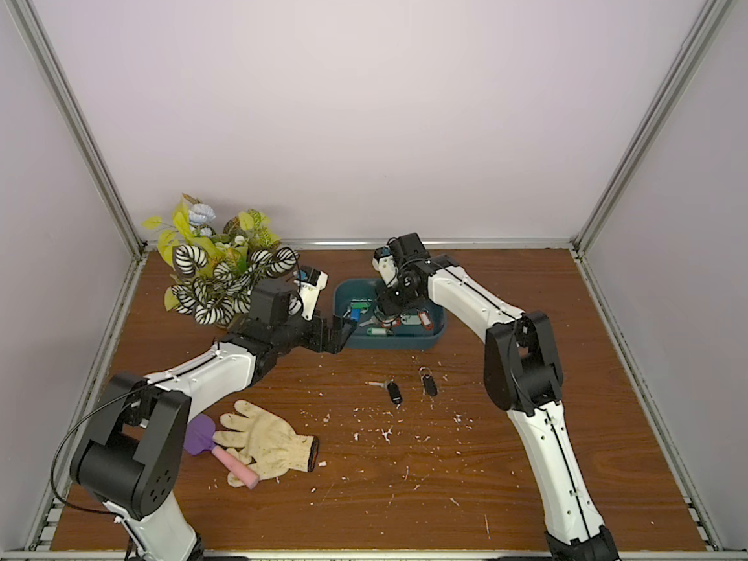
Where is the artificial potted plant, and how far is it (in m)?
(222, 272), 0.875 m
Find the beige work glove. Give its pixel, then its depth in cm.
(252, 436), 90.0 cm
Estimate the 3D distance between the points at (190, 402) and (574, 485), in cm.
53.7
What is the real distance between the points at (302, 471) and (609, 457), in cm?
57.7
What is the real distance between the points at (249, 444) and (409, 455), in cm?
30.5
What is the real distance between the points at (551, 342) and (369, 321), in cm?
47.0
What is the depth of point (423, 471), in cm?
87.0
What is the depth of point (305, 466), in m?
0.867
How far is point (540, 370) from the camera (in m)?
0.664
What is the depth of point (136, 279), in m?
1.210
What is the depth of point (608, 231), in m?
1.187
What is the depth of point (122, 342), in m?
1.066
